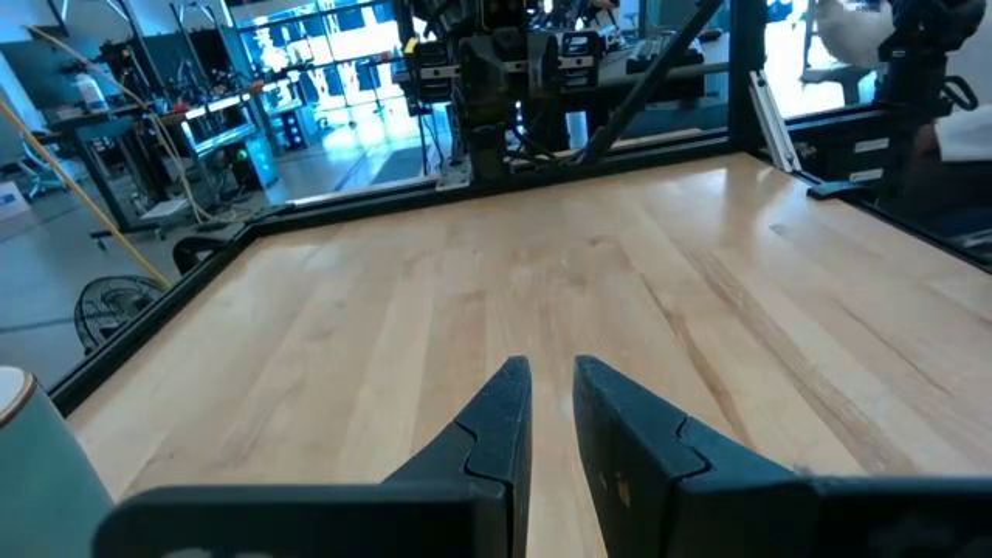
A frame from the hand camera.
Operator: I need the offset from my fingertips to the mug along my own left/right, up/down and forward/back axes. A rough figure will do. Spell it out.
Robot: Twenty-one centimetres left; eleven centimetres down; eight centimetres forward
